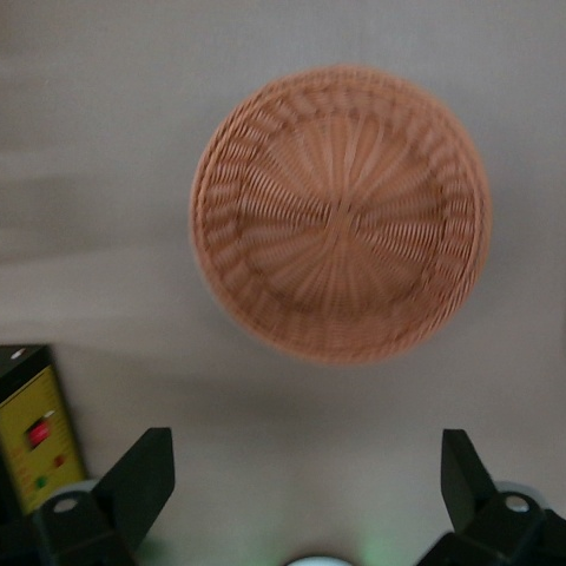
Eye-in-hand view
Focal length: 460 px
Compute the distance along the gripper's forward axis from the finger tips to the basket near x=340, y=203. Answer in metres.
0.336 m
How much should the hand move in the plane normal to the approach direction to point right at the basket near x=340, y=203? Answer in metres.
0.009 m to the right, then 0.088 m up
